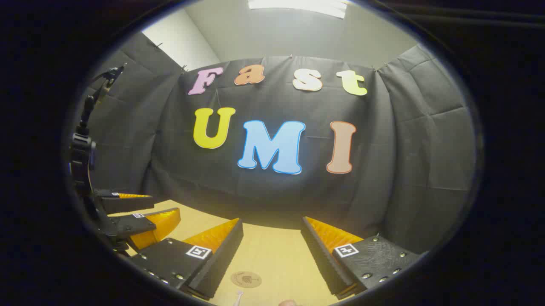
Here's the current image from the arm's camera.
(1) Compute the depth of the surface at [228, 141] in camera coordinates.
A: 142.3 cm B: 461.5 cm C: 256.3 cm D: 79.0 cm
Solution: D
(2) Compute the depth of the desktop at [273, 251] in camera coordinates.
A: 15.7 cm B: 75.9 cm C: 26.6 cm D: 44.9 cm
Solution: D
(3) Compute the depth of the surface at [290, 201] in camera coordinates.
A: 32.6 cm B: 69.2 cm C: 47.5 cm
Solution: B
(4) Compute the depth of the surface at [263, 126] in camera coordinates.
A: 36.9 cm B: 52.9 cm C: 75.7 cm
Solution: C
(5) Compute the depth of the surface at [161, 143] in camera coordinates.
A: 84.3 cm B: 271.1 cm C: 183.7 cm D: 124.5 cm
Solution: A
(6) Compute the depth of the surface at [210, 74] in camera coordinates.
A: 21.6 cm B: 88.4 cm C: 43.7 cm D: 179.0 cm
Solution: B
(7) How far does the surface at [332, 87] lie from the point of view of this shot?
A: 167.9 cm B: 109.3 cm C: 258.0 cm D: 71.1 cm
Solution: D
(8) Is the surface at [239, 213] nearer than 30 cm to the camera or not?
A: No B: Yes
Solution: A
